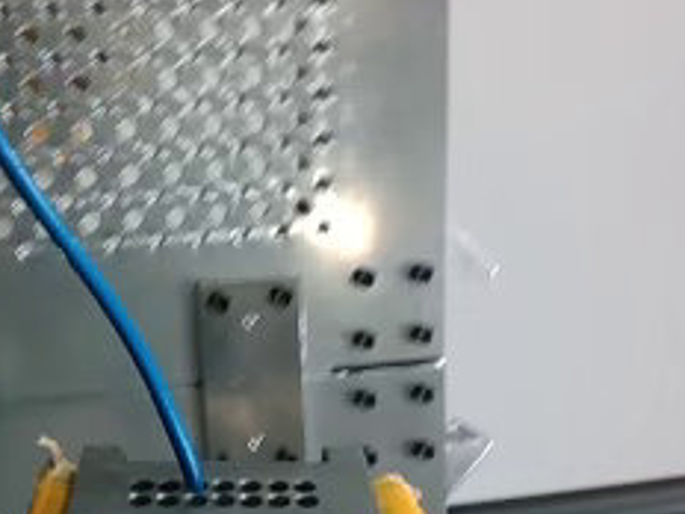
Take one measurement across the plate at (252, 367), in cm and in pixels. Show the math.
True size: about 5.0 cm
Edge pixels: (199, 381), (299, 377)
Size in the image = sqrt((299 - 199)^2 + (381 - 377)^2) = 100 px
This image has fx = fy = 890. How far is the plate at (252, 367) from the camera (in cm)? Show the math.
Distance = focal length * true size / size in the image = 890 * 5.0 / 100 = 44.5 cm
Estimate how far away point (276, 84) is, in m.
0.41
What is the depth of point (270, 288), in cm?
42.7
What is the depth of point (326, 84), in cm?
41.5
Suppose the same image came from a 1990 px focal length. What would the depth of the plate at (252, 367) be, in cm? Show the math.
Distance = focal length * true size / size in the image = 1990 * 5.0 / 100 = 99.5 cm
